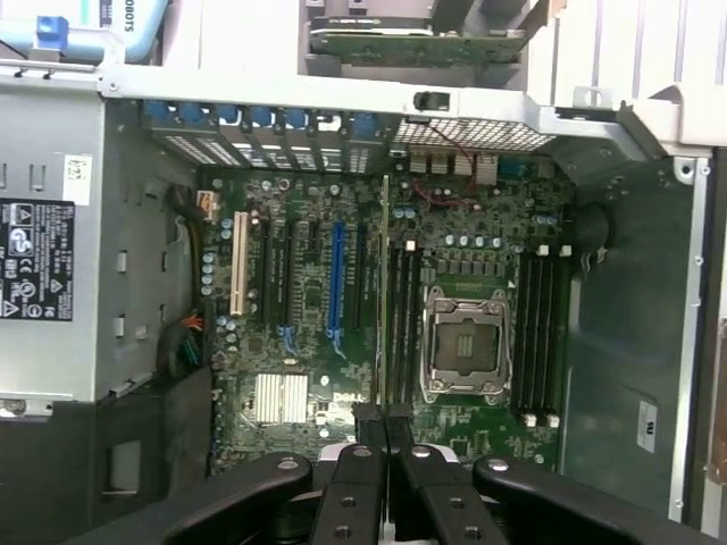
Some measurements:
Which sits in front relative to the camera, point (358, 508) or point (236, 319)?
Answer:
point (358, 508)
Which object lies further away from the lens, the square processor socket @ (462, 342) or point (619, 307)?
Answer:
the square processor socket @ (462, 342)
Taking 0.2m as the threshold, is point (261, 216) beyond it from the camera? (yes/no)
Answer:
yes
